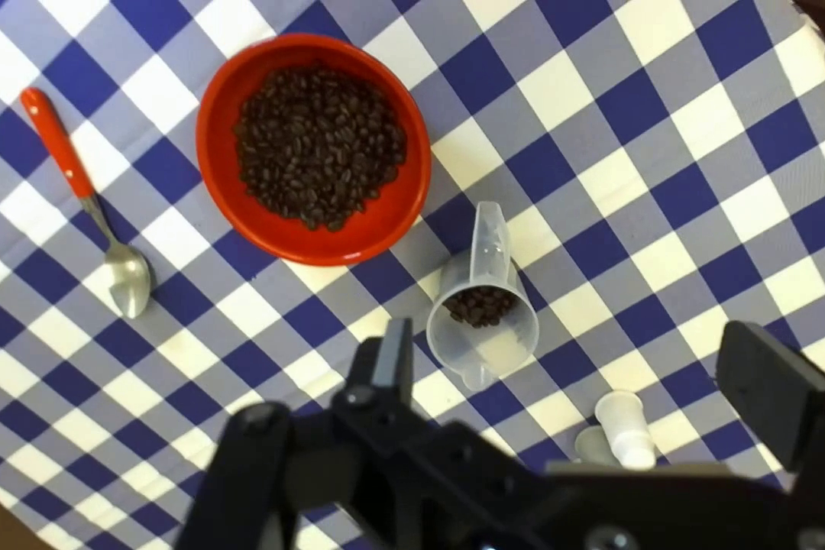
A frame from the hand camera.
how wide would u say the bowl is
approximately 16.3 centimetres
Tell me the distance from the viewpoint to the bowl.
approximately 43.4 centimetres
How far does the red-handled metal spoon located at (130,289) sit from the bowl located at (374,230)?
approximately 22.5 centimetres
